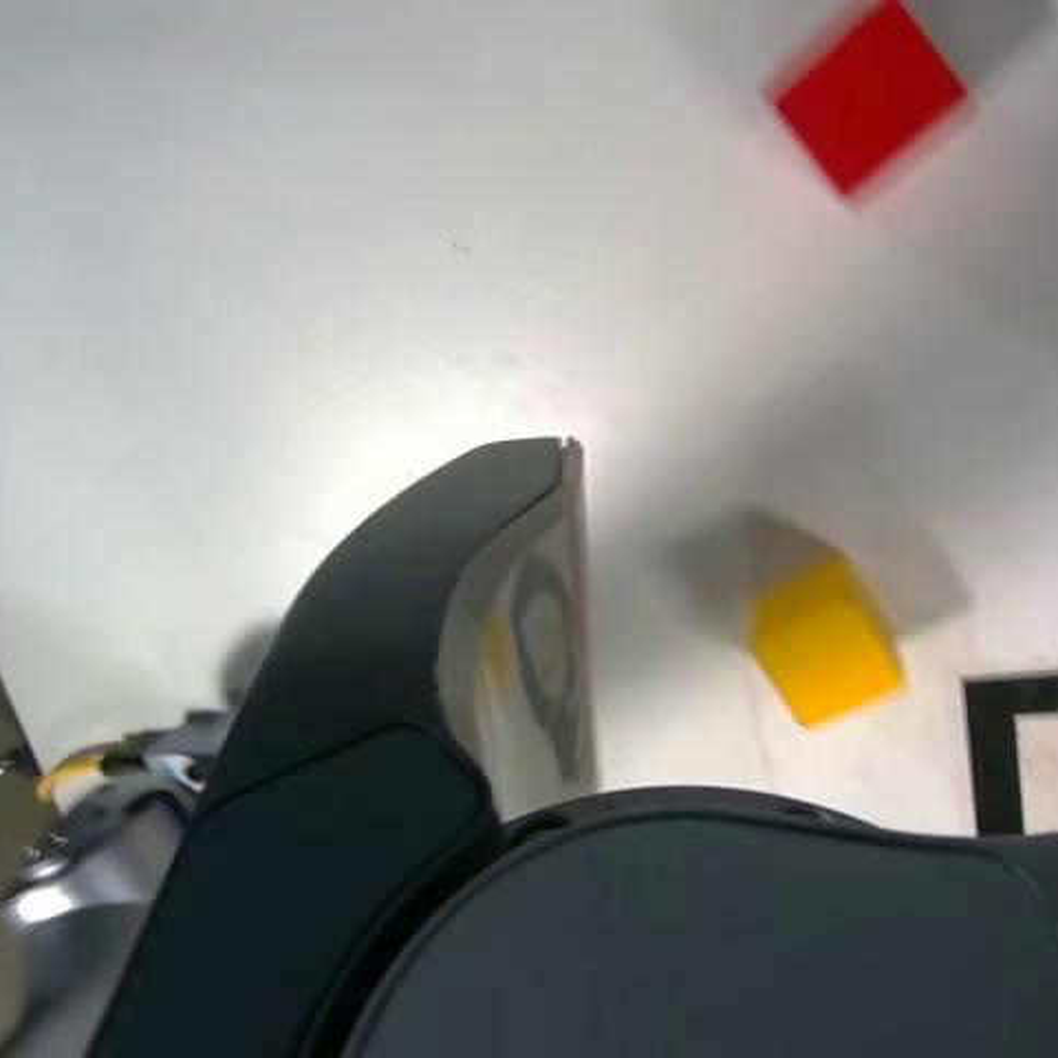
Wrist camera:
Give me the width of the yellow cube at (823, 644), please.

4.3 cm

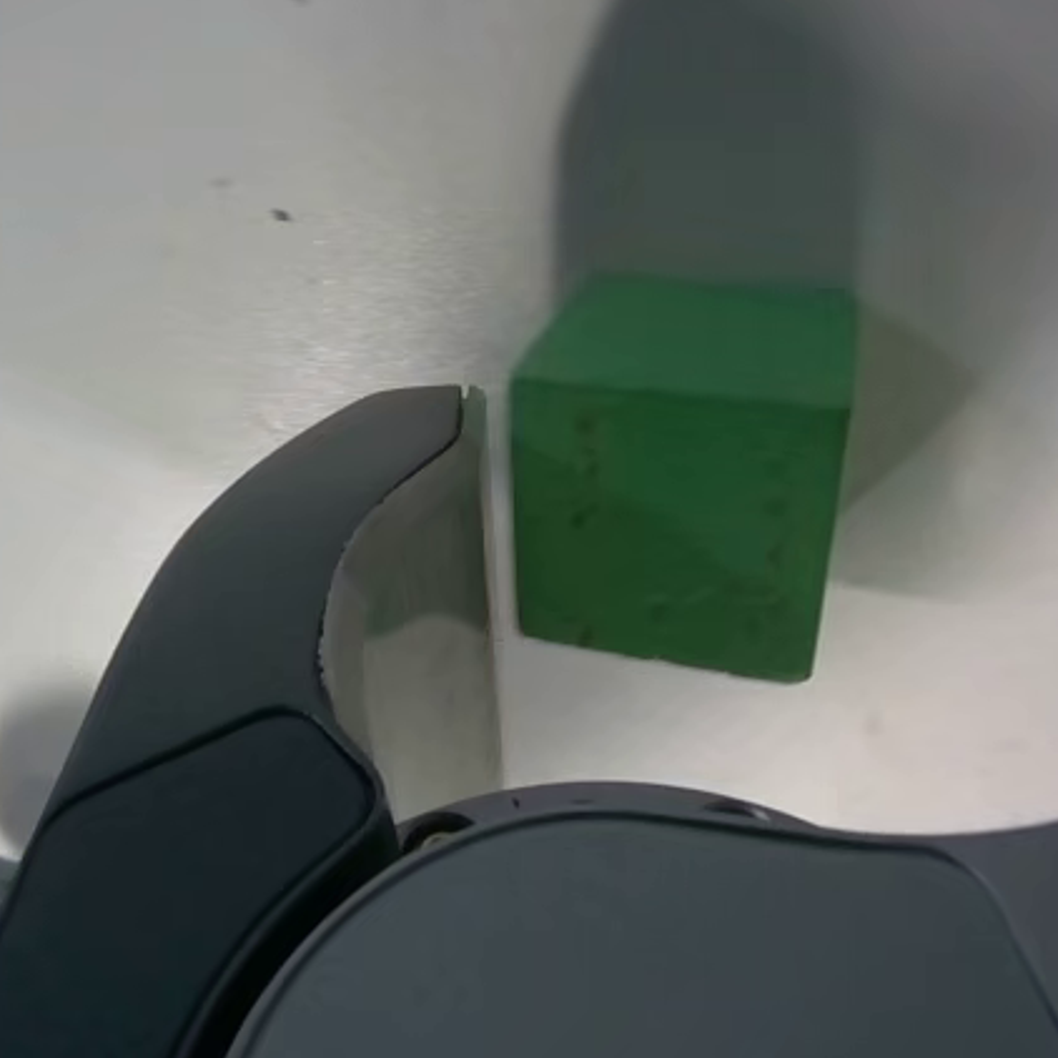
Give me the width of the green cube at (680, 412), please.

3.5 cm

